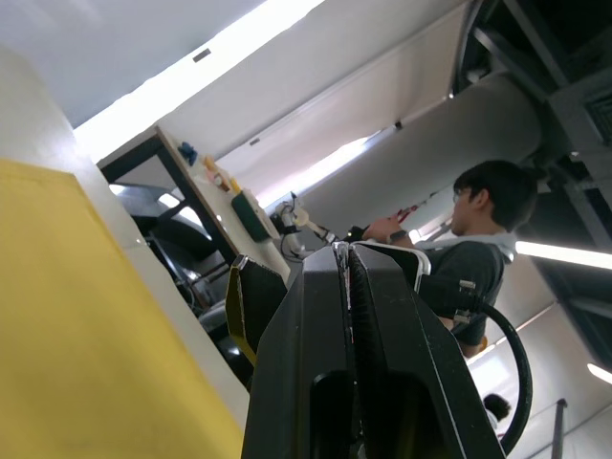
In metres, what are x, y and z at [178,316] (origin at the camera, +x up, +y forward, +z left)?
(-0.143, 0.618, 0.205)

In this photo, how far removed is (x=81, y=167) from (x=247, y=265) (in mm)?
624

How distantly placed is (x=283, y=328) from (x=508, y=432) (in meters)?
0.119

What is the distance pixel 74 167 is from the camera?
1.975ft

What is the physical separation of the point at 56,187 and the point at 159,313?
8.47 inches

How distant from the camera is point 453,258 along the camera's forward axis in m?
0.991

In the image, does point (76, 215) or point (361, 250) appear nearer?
point (361, 250)

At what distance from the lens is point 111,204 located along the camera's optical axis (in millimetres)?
648

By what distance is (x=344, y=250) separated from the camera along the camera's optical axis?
3.86 inches

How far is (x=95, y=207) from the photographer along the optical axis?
1.903 feet

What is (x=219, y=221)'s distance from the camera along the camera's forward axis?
1.295m

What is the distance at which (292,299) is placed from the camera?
0.074 metres

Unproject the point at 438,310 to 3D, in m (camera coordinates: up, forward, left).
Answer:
(-0.043, 0.200, -0.072)

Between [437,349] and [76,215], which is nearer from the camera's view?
[437,349]

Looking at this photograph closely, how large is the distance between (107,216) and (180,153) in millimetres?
833

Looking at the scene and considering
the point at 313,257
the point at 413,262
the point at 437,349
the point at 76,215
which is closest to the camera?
the point at 437,349

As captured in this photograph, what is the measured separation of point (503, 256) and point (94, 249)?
1047 millimetres

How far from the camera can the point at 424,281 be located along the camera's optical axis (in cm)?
20.4

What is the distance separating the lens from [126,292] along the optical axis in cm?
49.2

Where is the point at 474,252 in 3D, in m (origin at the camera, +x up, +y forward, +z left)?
(-0.061, 0.992, -0.452)

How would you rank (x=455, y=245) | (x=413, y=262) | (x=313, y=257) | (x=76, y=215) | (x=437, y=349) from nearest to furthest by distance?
(x=437, y=349) → (x=313, y=257) → (x=413, y=262) → (x=76, y=215) → (x=455, y=245)

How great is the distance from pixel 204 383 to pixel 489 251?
0.803m

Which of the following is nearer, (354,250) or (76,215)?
(354,250)
